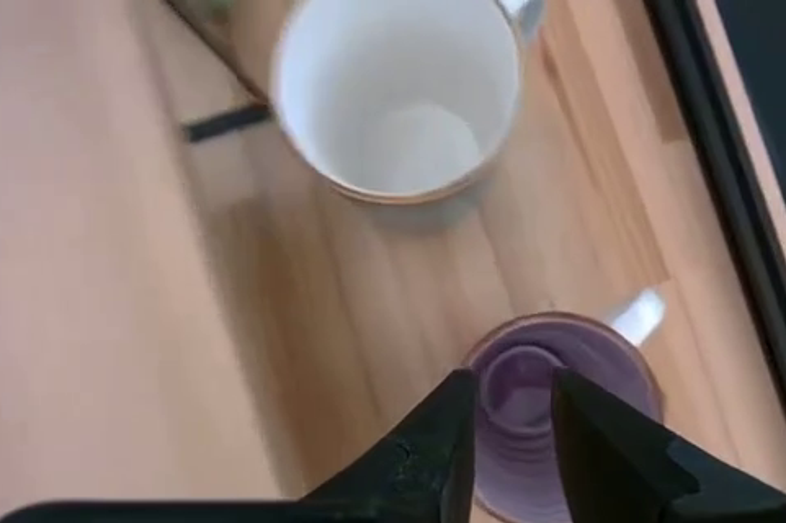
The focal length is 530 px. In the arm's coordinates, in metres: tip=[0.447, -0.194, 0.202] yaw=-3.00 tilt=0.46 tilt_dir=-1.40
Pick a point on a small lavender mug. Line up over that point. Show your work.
Small lavender mug: at (549, 340)
Where the gripper would land: (495, 367)
Error right in the picture ≈ 0.023 m
Error up in the picture ≈ 0.011 m
Picture right, in the arm's axes = (cos(yaw), sin(yaw)) = (cos(-3.00), sin(-3.00)) = (-0.990, -0.141)
Picture up, in the arm's axes = (-sin(yaw), cos(yaw)) = (0.141, -0.990)
Move = error right * picture right + error up * picture up = 0.023 * (-0.990, -0.141) + 0.011 * (0.141, -0.990) = (-0.021, -0.014) m
New position = tip + move = (0.447, -0.194) + (-0.021, -0.014) = (0.426, -0.208) m
Distance to move = sqrt((-0.021)^2 + (-0.014)^2) = 0.025 m
Lined up already (within 0.02 m)? 0.025 >= 0.02, so no
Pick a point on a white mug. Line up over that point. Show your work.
White mug: at (397, 71)
Where the gripper would land: (495, 367)
Error right in the picture ≈ -0.038 m
Error up in the picture ≈ 0.112 m
Picture right, in the arm's axes = (cos(yaw), sin(yaw)) = (cos(-3.00), sin(-3.00)) = (-0.990, -0.141)
Picture up, in the arm's axes = (-sin(yaw), cos(yaw)) = (0.141, -0.990)
Move = error right * picture right + error up * picture up = -0.038 * (-0.990, -0.141) + 0.112 * (0.141, -0.990) = (0.053, -0.106) m
New position = tip + move = (0.447, -0.194) + (0.053, -0.106) = (0.500, -0.300) m
Distance to move = sqrt(0.053^2 + (-0.106)^2) = 0.119 m
Lined up already (within 0.02 m)? 0.119 >= 0.02, so no
